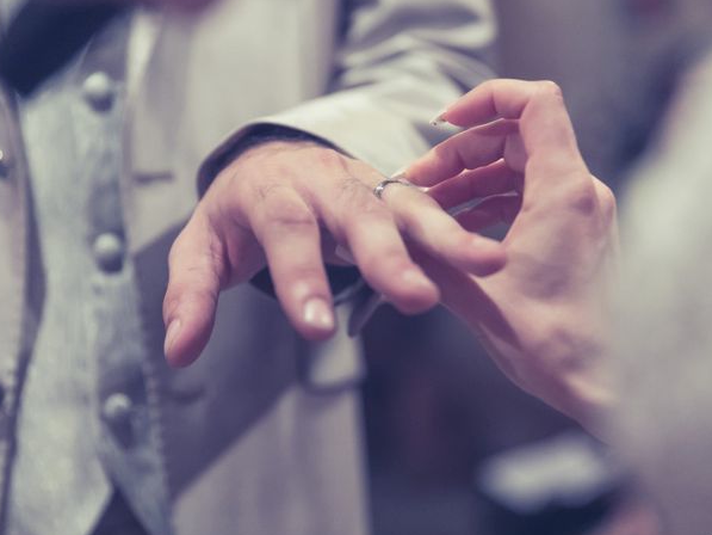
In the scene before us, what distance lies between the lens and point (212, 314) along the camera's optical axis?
0.35m

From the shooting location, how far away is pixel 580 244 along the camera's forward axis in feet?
1.17

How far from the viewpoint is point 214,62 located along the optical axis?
0.57 meters

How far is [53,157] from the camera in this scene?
0.53 m

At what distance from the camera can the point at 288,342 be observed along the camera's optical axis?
633 mm

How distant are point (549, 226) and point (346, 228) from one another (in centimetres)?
9

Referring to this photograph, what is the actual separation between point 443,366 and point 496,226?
57.0 inches

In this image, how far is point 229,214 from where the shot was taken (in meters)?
0.39

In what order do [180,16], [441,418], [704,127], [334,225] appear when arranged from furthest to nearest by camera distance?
[441,418], [180,16], [334,225], [704,127]

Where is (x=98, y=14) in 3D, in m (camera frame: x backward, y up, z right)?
(-0.41, 0.13, -0.14)

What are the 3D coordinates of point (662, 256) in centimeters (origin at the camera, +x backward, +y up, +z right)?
(-24, 0, 9)

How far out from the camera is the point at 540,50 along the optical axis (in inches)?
51.0

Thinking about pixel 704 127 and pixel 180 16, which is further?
pixel 180 16

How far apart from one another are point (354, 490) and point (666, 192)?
0.53 metres

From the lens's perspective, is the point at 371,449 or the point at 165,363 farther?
the point at 371,449

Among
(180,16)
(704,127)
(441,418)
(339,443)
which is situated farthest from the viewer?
(441,418)

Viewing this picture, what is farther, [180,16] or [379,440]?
[379,440]

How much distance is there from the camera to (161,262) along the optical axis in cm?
49

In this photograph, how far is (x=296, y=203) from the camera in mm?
359

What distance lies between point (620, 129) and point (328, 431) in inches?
14.4

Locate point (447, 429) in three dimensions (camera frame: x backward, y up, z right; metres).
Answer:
(-1.81, -0.37, 0.21)

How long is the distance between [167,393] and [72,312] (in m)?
0.09

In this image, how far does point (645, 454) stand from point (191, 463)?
404 mm
